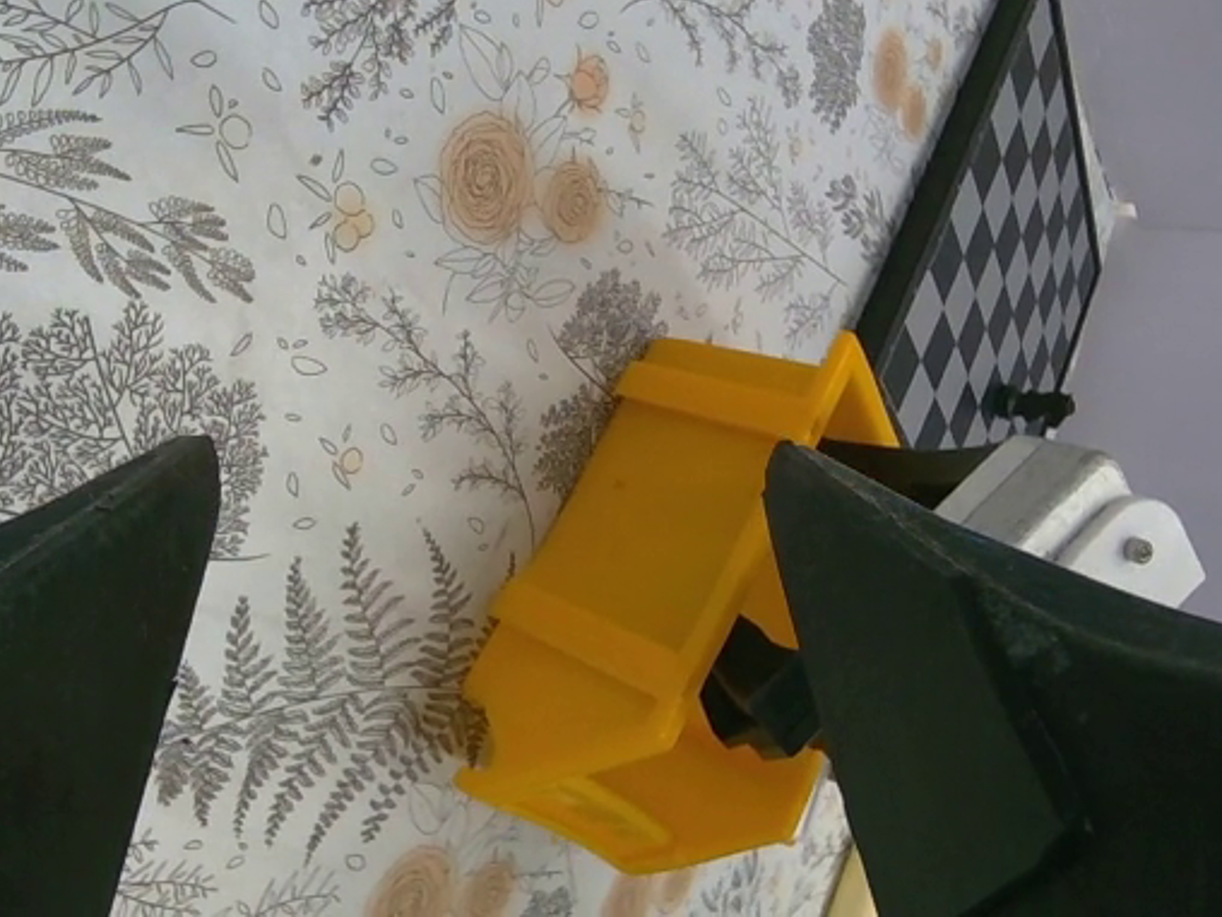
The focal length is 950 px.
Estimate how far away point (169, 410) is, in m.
0.22
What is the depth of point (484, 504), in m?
0.30
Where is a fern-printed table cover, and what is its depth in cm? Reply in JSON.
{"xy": [304, 111], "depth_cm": 23.6}
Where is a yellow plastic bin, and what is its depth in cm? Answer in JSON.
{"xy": [585, 677], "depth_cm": 27.9}
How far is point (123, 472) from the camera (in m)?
0.12
